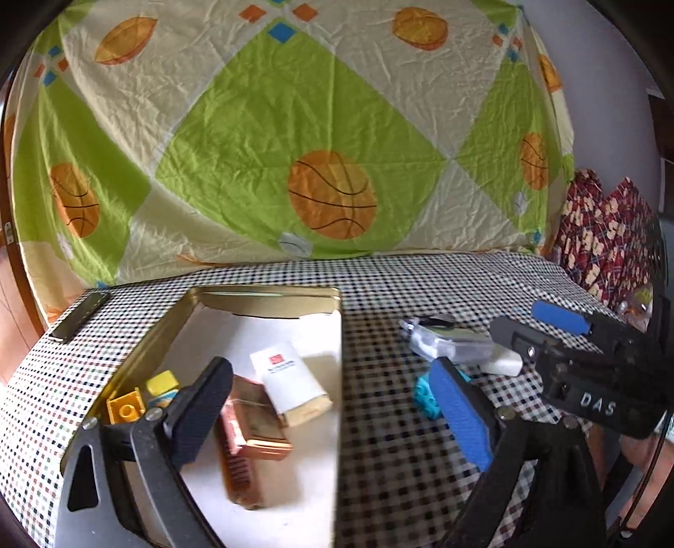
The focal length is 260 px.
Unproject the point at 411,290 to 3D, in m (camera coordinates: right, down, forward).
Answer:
(0.129, 0.004, 0.392)

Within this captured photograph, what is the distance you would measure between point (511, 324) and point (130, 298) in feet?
1.740

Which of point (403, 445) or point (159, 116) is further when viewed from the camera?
point (159, 116)

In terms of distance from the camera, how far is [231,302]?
0.310 m

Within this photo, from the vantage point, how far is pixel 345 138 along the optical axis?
14.52 inches

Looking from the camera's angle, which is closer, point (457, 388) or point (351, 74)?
point (457, 388)

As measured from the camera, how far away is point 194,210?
15.18 inches

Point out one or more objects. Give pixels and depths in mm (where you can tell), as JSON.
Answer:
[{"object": "copper box", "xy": [257, 426], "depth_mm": 154}, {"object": "white card box", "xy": [291, 380], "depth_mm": 197}, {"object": "brown comb", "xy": [238, 472], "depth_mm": 130}, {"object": "gold tin tray", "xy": [270, 295], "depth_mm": 304}, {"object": "clear plastic box", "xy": [451, 342]}, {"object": "white eraser-like block", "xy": [501, 363], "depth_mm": 214}]

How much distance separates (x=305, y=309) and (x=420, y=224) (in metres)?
0.302

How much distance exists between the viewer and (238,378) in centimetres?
18.7

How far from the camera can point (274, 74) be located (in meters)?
0.293

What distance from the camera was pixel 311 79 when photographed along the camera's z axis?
30.9cm

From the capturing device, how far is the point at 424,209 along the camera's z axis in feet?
1.499

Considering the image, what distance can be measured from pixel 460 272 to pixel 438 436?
0.352m

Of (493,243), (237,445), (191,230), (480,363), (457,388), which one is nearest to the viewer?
(457,388)

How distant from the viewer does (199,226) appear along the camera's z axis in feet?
1.327

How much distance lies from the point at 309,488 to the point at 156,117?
507mm

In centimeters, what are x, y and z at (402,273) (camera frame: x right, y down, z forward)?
(12.8, -2.6, 44.2)
